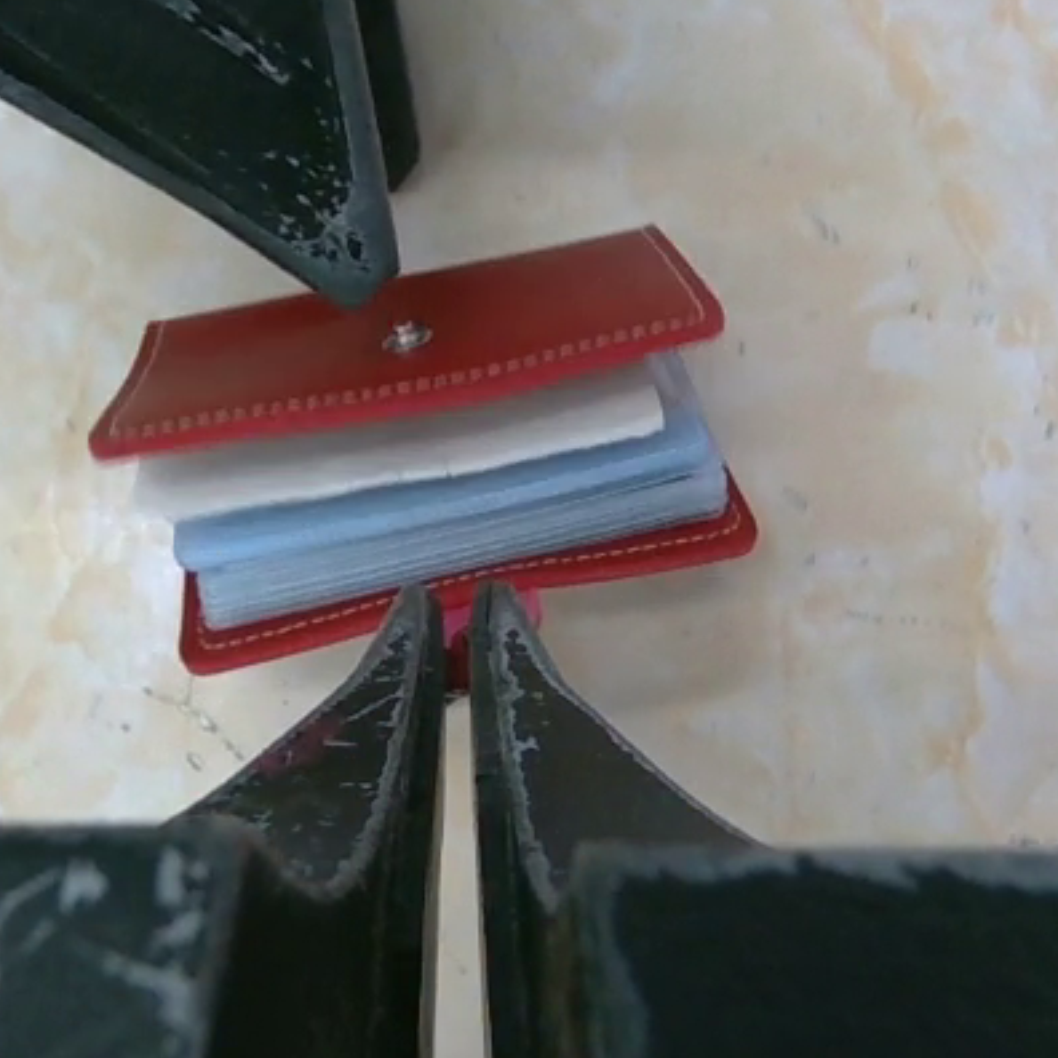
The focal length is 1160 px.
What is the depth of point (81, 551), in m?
0.246
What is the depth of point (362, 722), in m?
0.099
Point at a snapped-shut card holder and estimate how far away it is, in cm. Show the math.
Pixel: (450, 436)
Edges: (144, 505), (694, 395)
Apparent size = sqrt((694 - 144)^2 + (505 - 395)^2) = 561 px
Actual size ≈ 10.2 cm
Distance = focal length * actual size / apparent size = 1160 * 10.2 / 561 = 21.1 cm
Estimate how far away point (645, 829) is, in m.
0.077
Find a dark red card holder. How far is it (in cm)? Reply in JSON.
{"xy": [284, 367], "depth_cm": 19.4}
